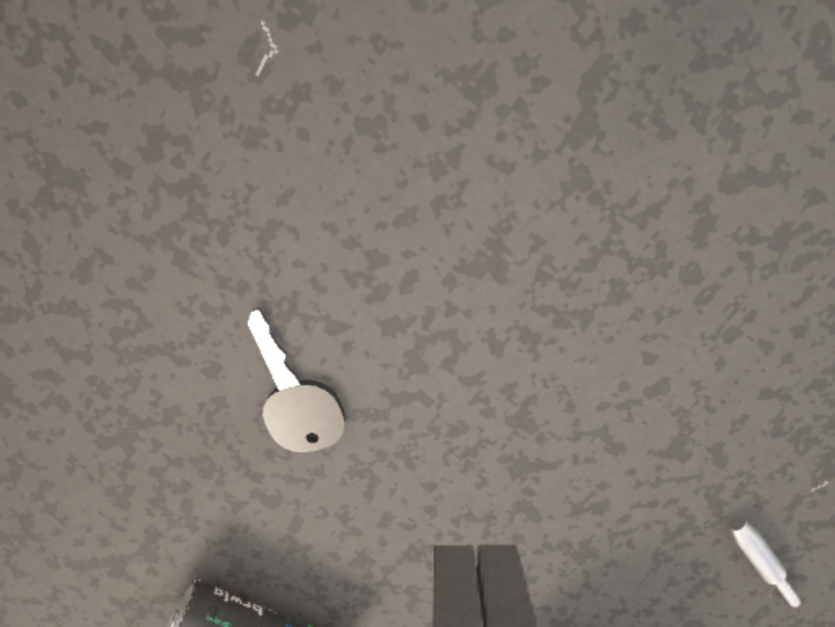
Which way is the plug from the gripper, left or right?
Answer: right
What's the offset between my fingertips and the surface at (222, 51), per axis of my own frame (inches)? A rough figure will do. Count left and down and forward as positive.
Answer: 2, -4, 3
Should the jaws be shifted right to match up with the key?
Answer: No.
What's the planar correction from the current tool axis to the surface at (809, 239) (inches)? A rough figure will do. Count left and down as positive.
Answer: -4, -2
quick check: the surface at (380, 453) left or right of the tool tip
Answer: left
How far forward along the gripper's axis does the plug sit relative to the gripper's fingertips (inches)? A rough figure will do.
Answer: 3
